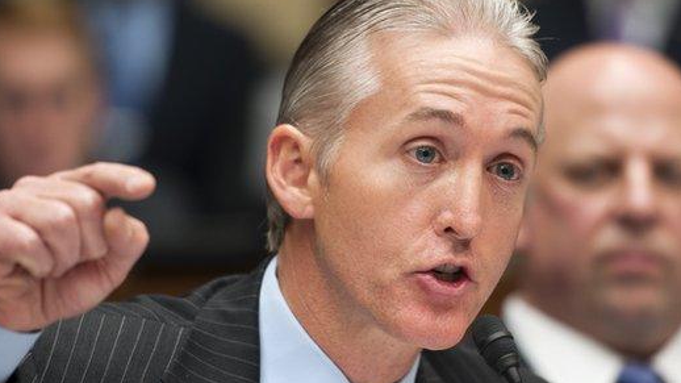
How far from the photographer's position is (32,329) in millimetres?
4379

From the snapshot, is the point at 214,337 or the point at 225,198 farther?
the point at 225,198

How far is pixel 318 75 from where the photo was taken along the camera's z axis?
5321 millimetres

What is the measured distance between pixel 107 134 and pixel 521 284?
11.7 feet

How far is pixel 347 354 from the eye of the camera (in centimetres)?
528

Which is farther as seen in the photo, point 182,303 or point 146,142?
point 146,142

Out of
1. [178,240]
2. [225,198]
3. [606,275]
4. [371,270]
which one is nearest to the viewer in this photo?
[371,270]

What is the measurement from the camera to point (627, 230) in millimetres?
7152

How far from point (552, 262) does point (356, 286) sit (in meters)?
2.27

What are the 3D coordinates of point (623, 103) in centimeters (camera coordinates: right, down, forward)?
(65, -20, 737)

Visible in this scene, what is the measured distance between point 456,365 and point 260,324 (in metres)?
0.60

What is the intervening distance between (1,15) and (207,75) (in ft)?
6.80

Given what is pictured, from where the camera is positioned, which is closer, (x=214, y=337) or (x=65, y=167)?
(x=214, y=337)

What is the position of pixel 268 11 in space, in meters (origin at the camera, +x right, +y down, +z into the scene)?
(-0.31, -0.78, 13.91)

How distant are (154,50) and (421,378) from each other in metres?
6.57

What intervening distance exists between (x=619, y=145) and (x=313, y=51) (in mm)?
2000

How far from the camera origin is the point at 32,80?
9.80m

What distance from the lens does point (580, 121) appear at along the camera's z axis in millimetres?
7387

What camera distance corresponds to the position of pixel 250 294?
549 cm

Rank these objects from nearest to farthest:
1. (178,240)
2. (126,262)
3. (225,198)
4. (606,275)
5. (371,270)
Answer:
(126,262) < (371,270) < (606,275) < (178,240) < (225,198)

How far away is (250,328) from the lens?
5.35m

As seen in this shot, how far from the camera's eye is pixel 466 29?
5233mm

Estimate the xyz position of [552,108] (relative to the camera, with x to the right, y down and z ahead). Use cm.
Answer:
(50, -19, 752)
